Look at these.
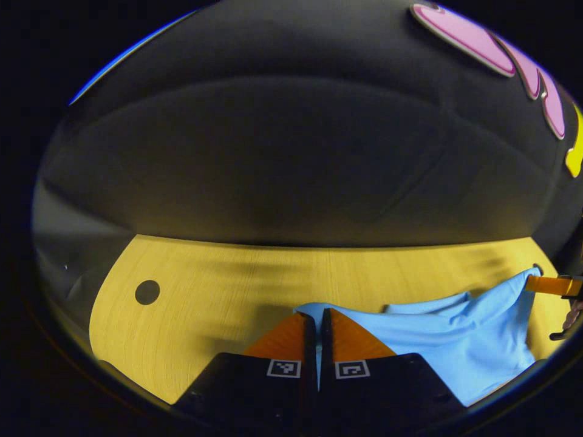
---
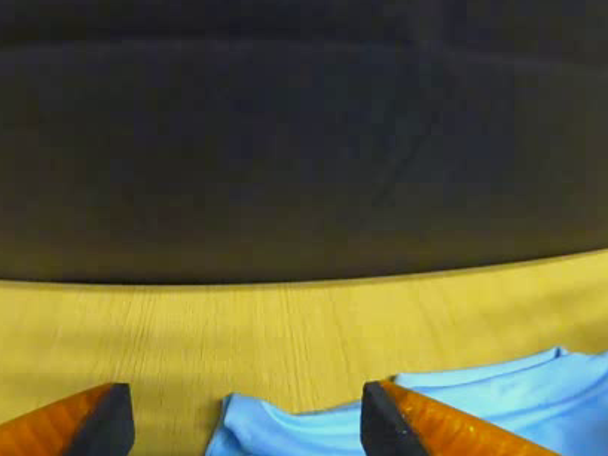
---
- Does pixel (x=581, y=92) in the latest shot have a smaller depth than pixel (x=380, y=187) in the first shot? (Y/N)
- N
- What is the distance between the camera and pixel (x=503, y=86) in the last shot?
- About 234 millimetres
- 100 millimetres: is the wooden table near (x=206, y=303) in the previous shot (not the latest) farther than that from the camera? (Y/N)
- Y
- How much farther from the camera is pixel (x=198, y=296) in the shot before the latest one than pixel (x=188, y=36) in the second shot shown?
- 57 millimetres
